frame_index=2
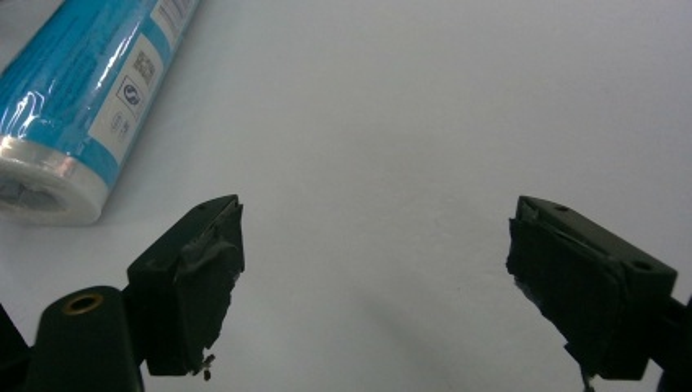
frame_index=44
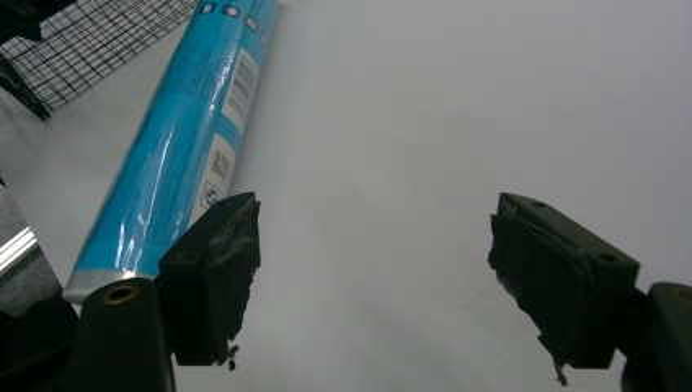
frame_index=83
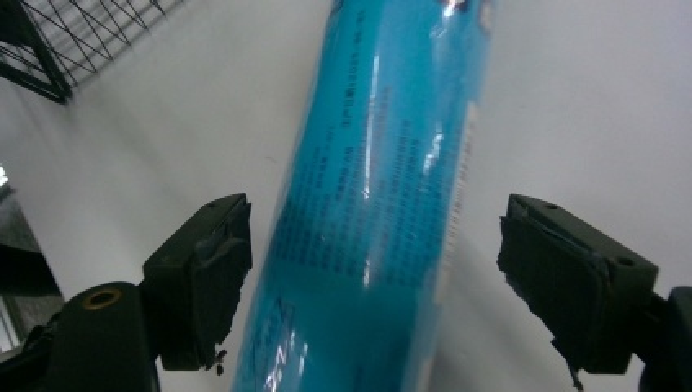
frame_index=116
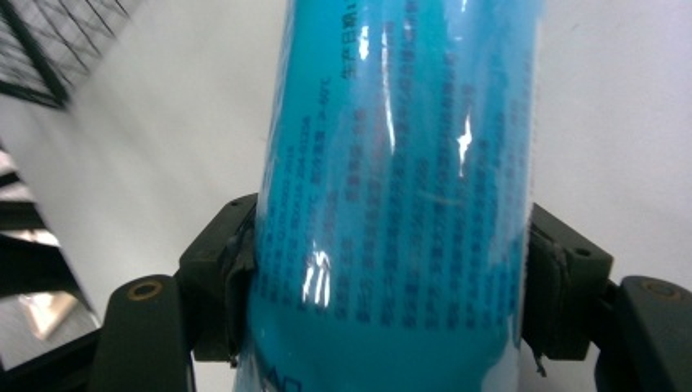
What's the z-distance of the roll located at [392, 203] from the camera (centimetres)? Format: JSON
{"answer_cm": 5.8}

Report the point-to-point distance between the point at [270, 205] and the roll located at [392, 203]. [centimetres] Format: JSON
{"answer_cm": 2.4}

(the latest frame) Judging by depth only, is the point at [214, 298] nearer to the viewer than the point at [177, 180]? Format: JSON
{"answer": true}

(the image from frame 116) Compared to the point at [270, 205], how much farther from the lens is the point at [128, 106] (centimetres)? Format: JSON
{"answer_cm": 10.2}

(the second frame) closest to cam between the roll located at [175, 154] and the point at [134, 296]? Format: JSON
{"answer": "point at [134, 296]"}

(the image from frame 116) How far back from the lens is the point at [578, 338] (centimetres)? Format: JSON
{"answer_cm": 7.1}

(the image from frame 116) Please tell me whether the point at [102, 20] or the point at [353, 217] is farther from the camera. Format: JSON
{"answer": "point at [102, 20]"}

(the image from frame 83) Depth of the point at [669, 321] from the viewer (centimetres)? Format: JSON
{"answer_cm": 5.9}

